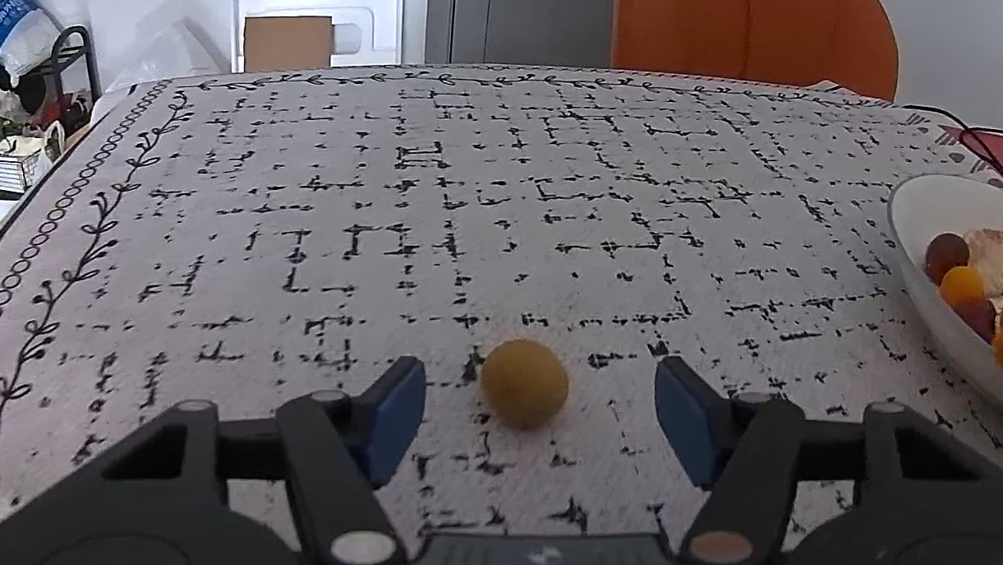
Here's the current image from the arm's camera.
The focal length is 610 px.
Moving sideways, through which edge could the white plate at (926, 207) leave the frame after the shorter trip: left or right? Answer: right
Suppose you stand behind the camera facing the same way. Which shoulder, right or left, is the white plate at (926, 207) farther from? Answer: left
